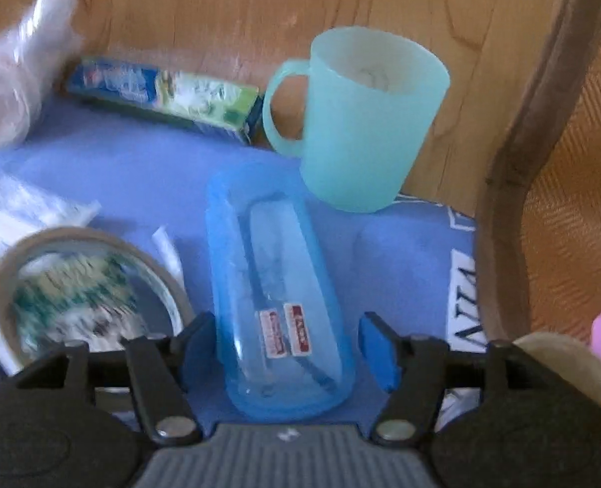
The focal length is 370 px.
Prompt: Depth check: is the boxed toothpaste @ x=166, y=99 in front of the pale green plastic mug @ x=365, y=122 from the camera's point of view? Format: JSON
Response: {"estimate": false}

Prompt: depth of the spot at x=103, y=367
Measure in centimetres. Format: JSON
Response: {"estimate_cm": 7.6}

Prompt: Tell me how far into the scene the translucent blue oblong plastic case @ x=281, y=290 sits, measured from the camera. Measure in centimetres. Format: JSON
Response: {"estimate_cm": 19.7}

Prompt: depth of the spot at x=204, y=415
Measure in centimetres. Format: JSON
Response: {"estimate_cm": 14.8}

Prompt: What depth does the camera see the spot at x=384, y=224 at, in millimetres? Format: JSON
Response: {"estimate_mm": 242}

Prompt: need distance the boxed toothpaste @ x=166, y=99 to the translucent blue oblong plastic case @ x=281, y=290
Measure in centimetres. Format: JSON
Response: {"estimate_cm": 19.9}

